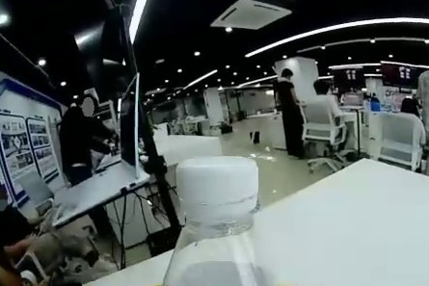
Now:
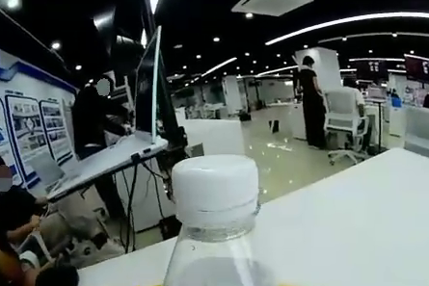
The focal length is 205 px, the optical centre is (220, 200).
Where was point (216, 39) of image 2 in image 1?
[197, 54]
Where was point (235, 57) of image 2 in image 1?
[216, 69]
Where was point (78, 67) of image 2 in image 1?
[63, 84]
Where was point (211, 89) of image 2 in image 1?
[193, 101]
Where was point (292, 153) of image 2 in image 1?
[273, 164]
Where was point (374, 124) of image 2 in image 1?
[353, 131]
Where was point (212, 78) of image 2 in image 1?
[194, 91]
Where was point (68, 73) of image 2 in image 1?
[53, 89]
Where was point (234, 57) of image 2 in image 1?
[215, 69]
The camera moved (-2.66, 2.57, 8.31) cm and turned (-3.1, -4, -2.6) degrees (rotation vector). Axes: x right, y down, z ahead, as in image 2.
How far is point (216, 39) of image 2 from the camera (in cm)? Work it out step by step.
Same point in image 1: (197, 54)
Lens distortion: too large to triangulate
Estimated depth ≈ 370.2 cm
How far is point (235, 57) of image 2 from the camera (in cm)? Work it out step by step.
Same point in image 1: (216, 69)
Lens distortion: too large to triangulate
Estimated depth ≈ 456.4 cm
